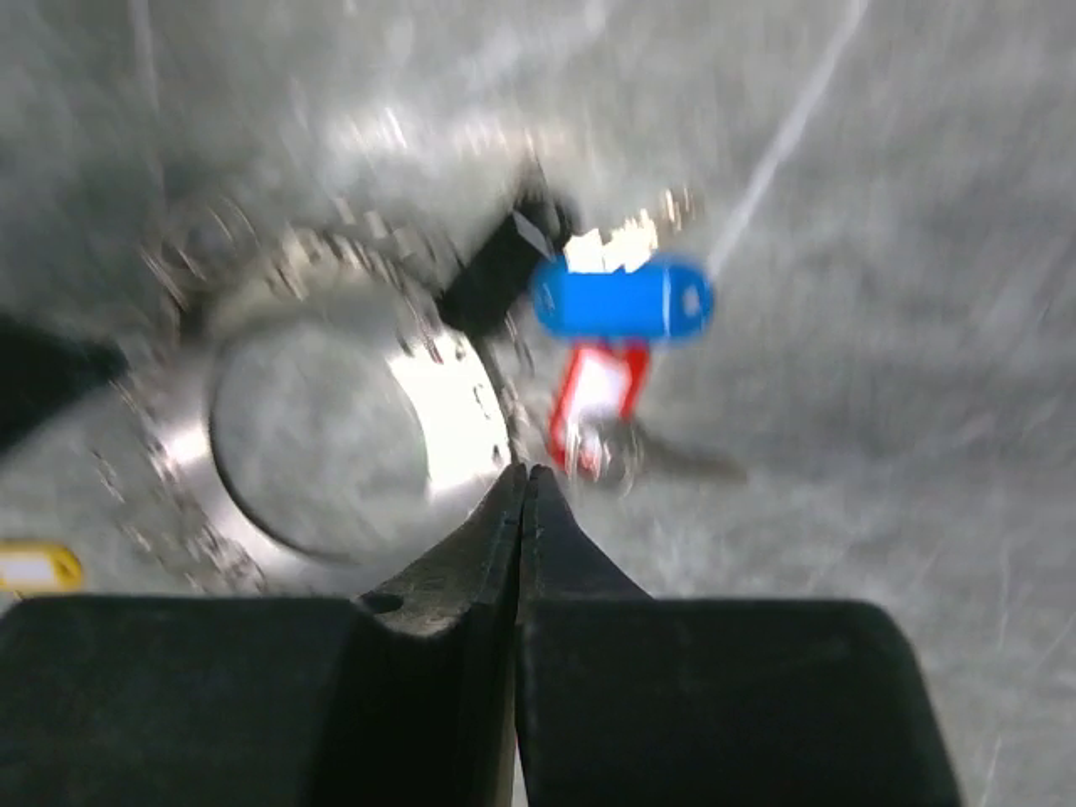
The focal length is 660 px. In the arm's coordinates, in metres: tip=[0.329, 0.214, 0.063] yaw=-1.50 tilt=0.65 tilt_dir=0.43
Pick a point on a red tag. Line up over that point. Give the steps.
Red tag: pixel (602, 379)
Where the gripper would land: (581, 414)
Offset right in the picture ≈ 0.007 m
Offset up in the picture ≈ 0.012 m
Picture right, in the arm's axes = (cos(yaw), sin(yaw)) = (cos(-1.50), sin(-1.50)) = (0.071, -0.997)
Picture up, in the arm's axes = (-sin(yaw), cos(yaw)) = (0.997, 0.071)
Move = offset right × picture right + offset up × picture up = 0.007 × (0.071, -0.997) + 0.012 × (0.997, 0.071) = (0.012, -0.006) m
New position = tip + move = (0.329, 0.214) + (0.012, -0.006) = (0.341, 0.208) m
Length of the move = √(0.012² + (-0.006)²) = 0.013 m
Lined up before the move (within 0.02 m)? 0.013 < 0.02, so yes
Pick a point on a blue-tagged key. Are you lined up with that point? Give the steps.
Blue-tagged key: pixel (659, 301)
Where the gripper would land: (581, 414)
Offset right in the picture ≈ 0.023 m
Offset up in the picture ≈ 0.035 m
Picture right, in the arm's axes = (cos(yaw), sin(yaw)) = (cos(-1.50), sin(-1.50)) = (0.071, -0.997)
Picture up, in the arm's axes = (-sin(yaw), cos(yaw)) = (0.997, 0.071)
Move = offset right × picture right + offset up × picture up = 0.023 × (0.071, -0.997) + 0.035 × (0.997, 0.071) = (0.037, -0.020) m
New position = tip + move = (0.329, 0.214) + (0.037, -0.020) = (0.366, 0.194) m
Length of the move = √(0.037² + (-0.020)²) = 0.042 m
Lined up (within 0.02 m)? 0.042 ≥ 0.02, so no
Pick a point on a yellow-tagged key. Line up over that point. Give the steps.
Yellow-tagged key: pixel (36, 567)
Where the gripper would land: (581, 414)
Offset right in the picture ≈ -0.229 m
Offset up in the picture ≈ -0.082 m
Picture right, in the arm's axes = (cos(yaw), sin(yaw)) = (cos(-1.50), sin(-1.50)) = (0.071, -0.997)
Picture up, in the arm's axes = (-sin(yaw), cos(yaw)) = (0.997, 0.071)
Move = offset right × picture right + offset up × picture up = -0.229 × (0.071, -0.997) + (-0.082) × (0.997, 0.071) = (-0.098, 0.222) m
New position = tip + move = (0.329, 0.214) + (-0.098, 0.222) = (0.231, 0.436) m
Length of the move = √((-0.098)² + 0.222²) = 0.243 m
Lined up before the move (within 0.02 m)? 0.243 ≥ 0.02, so no
